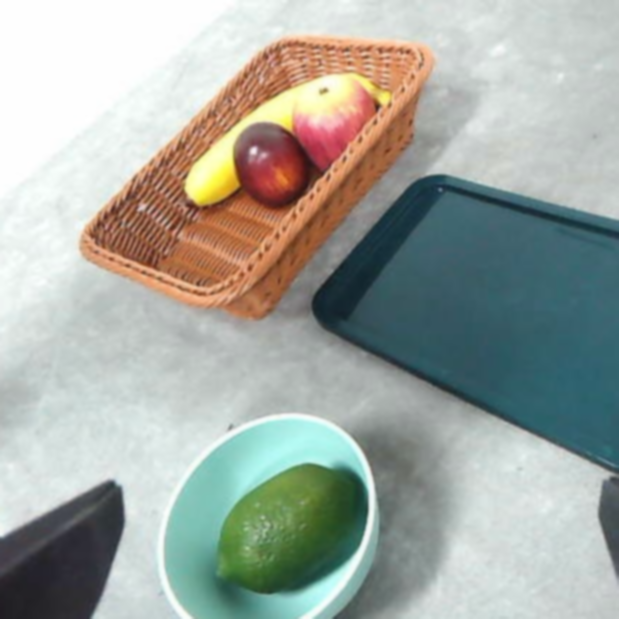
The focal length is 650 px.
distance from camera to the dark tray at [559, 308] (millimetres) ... 417
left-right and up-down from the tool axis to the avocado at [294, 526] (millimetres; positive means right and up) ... [-35, -138]
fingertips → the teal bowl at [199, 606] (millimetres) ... 243
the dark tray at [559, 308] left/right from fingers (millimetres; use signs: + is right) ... 127
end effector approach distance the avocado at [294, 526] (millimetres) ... 176
